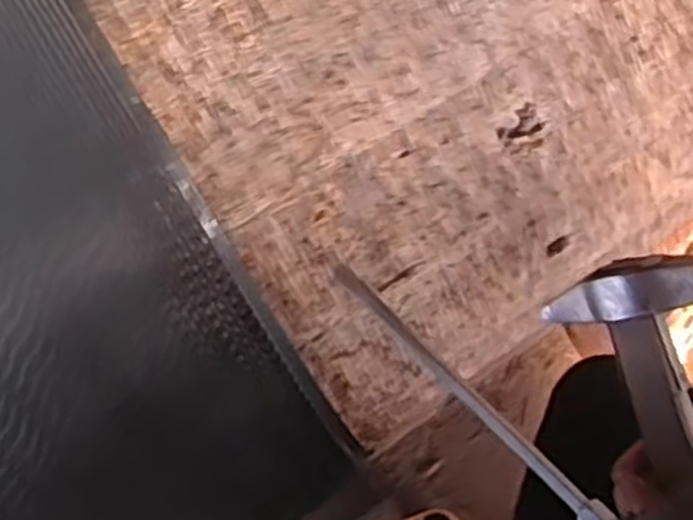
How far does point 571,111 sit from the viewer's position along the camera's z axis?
432 mm

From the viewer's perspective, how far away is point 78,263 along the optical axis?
1.216 feet

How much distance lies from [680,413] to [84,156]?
303 millimetres

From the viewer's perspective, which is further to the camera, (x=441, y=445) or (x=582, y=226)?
(x=441, y=445)

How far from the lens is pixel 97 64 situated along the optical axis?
1.152 feet

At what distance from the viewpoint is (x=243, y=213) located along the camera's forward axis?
0.39m

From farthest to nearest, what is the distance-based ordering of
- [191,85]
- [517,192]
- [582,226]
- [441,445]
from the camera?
[441,445] > [582,226] > [517,192] > [191,85]

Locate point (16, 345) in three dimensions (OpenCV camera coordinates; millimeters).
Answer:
(-136, 33, 374)

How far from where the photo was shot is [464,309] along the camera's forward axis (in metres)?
0.48

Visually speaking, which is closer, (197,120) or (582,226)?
(197,120)

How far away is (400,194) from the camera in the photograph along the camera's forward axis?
41.3 cm

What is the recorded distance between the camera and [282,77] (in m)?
0.37

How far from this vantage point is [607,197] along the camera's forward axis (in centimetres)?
48.1

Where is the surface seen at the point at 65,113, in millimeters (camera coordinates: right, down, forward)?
(-115, -61, 352)

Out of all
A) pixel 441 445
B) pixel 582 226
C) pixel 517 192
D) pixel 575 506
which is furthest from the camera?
pixel 441 445

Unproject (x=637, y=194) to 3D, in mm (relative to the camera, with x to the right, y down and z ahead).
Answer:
(169, -39, 496)

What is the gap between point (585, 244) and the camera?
0.50m

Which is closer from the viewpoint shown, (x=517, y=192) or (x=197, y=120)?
(x=197, y=120)

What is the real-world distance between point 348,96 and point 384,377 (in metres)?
0.17

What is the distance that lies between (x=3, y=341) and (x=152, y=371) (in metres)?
0.06

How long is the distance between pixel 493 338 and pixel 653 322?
118 mm

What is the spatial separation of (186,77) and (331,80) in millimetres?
64

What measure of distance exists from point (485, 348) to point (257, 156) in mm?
215
